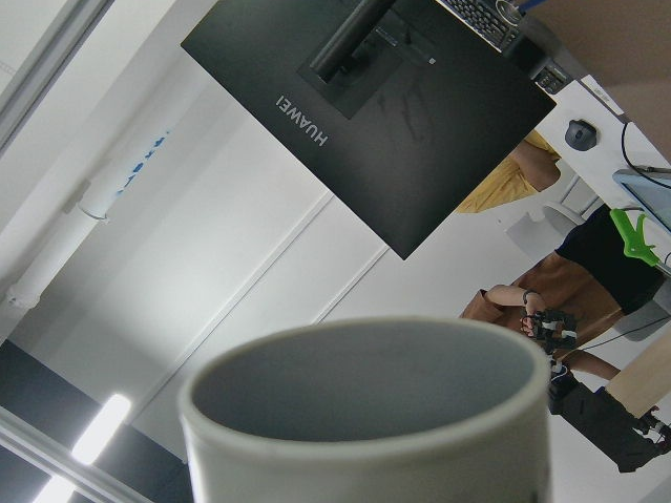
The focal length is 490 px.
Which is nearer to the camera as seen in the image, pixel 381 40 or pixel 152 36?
pixel 381 40

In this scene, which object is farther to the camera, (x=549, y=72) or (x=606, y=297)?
(x=606, y=297)

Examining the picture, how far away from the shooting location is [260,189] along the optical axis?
2.578 meters

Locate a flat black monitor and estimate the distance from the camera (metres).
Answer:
[377,116], 0.737 metres

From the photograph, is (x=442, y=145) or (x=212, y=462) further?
(x=442, y=145)

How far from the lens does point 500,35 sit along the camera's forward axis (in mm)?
928

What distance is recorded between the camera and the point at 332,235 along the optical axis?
2.648 m

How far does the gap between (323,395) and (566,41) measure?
61.8 cm

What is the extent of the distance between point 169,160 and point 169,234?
0.397 m

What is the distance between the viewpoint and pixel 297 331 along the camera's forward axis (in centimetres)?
14.6

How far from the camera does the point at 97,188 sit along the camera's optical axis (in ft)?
6.931

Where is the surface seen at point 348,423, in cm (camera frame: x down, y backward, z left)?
(5.4, -15.2, -0.4)

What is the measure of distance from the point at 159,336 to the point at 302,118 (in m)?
2.316

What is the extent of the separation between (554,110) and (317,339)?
1.153 m

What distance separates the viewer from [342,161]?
748 mm

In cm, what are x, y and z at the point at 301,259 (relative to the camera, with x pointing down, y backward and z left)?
(4.6, -267.6, 18.5)

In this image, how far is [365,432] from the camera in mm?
153

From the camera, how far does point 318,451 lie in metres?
0.086
